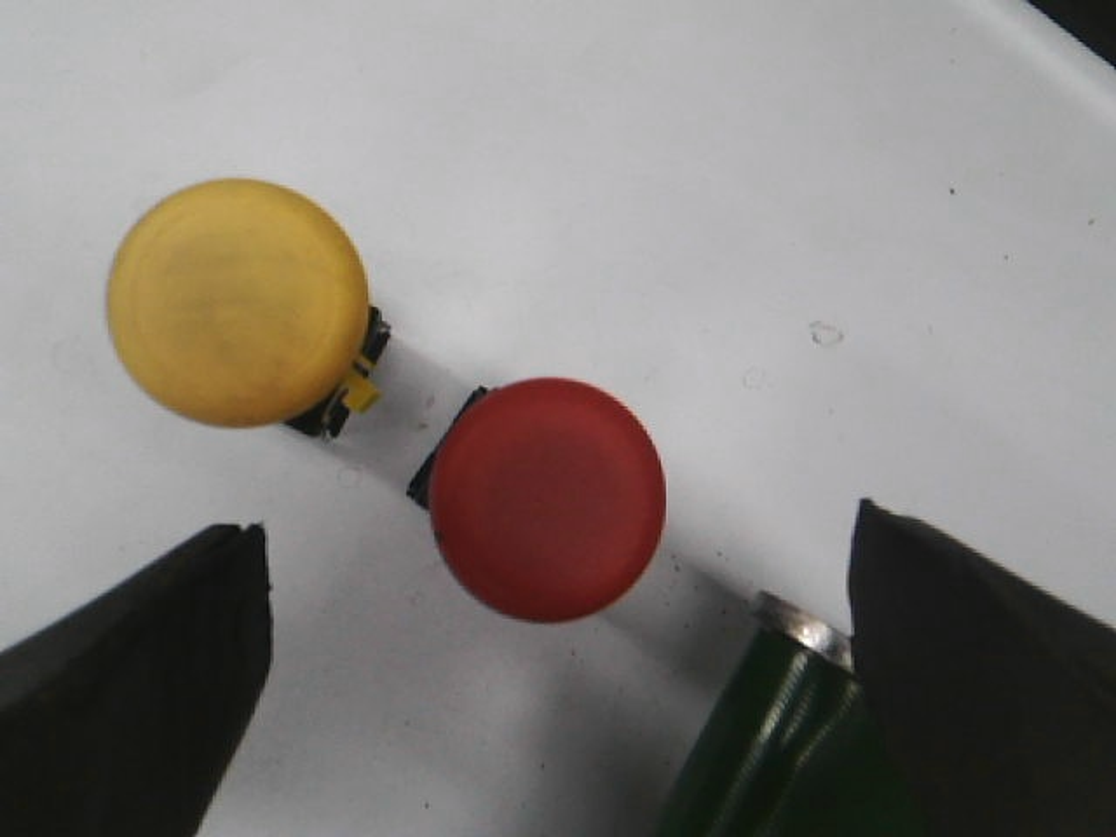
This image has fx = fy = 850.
1. Sweeping your gaze from the left side of the picture, which of the red button near (548,487) or the yellow button near (238,286) would you notice earlier?
the yellow button
2. If the photo were read like a map with north at the top, which of the red button near (548,487) or the yellow button near (238,286) would be further south?
the red button
3. Would the yellow button near (238,286) have to move rightward in the image to sit directly above or below the red button near (548,487)?
yes
